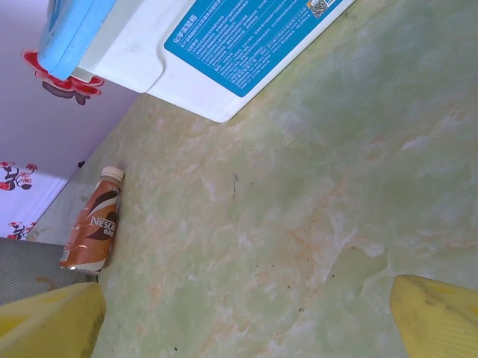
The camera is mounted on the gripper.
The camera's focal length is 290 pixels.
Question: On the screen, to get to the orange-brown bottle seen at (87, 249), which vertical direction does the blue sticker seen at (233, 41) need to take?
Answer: down

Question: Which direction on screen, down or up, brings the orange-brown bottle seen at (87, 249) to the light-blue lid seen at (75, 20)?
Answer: up

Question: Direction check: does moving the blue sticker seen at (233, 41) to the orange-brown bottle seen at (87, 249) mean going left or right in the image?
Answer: left

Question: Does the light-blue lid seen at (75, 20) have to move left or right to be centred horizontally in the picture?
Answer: right

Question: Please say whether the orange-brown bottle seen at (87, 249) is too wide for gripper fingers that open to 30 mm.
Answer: Yes.

